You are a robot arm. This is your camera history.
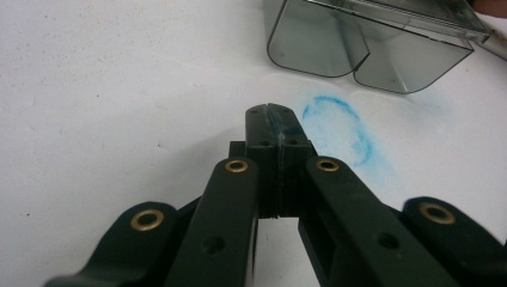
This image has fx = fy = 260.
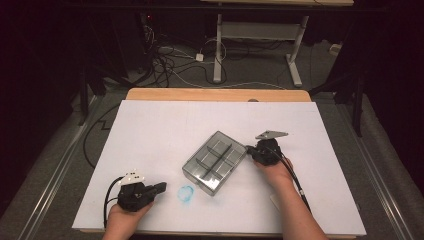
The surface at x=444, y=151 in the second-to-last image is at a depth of 17.3 cm.
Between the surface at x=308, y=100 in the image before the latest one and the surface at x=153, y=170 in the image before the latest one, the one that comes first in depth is the surface at x=153, y=170 in the image before the latest one.
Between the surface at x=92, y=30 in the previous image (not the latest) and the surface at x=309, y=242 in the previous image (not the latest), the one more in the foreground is the surface at x=309, y=242 in the previous image (not the latest).
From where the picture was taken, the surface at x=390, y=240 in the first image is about 5.2 cm away.
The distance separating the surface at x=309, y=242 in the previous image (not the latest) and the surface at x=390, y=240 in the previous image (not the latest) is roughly 2.9 cm.
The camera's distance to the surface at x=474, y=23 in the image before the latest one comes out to 14.3 cm.
